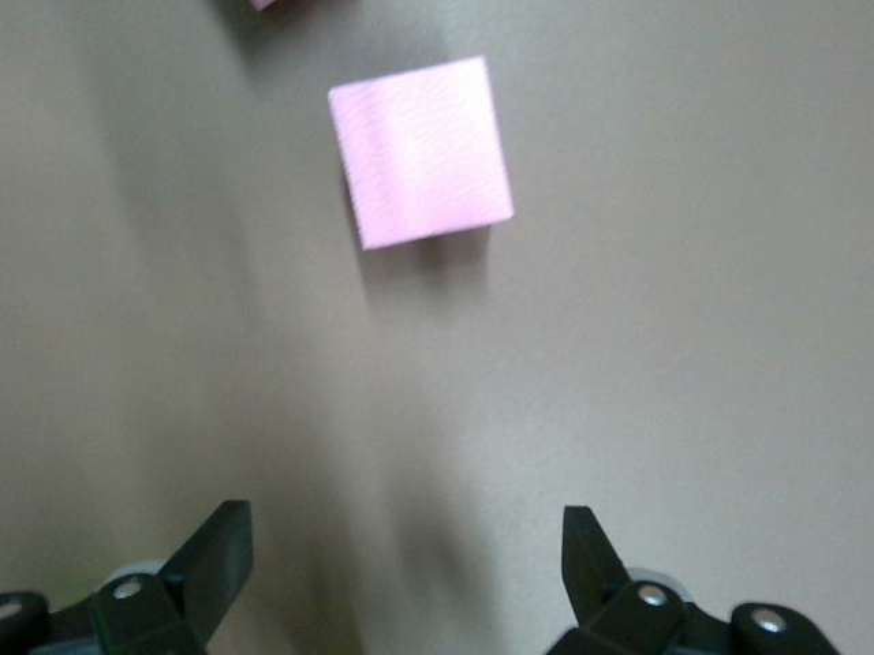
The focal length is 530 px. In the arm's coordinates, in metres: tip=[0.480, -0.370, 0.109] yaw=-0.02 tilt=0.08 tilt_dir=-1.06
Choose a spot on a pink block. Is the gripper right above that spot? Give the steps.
Pink block: at (422, 152)
Going straight down, the gripper lands at: (413, 416)
Gap right in the picture ~ 0.008 m
Gap up in the picture ~ 0.124 m
Picture right, in the arm's axes = (cos(yaw), sin(yaw)) = (cos(-0.02), sin(-0.02)) = (1.000, -0.020)
Picture up, in the arm's axes = (-sin(yaw), cos(yaw)) = (0.020, 1.000)
Move = gap right * picture right + gap up * picture up = 0.008 * (1.000, -0.020) + 0.124 * (0.020, 1.000) = (0.010, 0.124) m
Target = tip + move = (0.480, -0.370) + (0.010, 0.124) = (0.490, -0.246) m
Distance to move = sqrt(0.010**2 + 0.124**2) = 0.124 m
Lined up (within 0.02 m)? 0.124 >= 0.02, so no
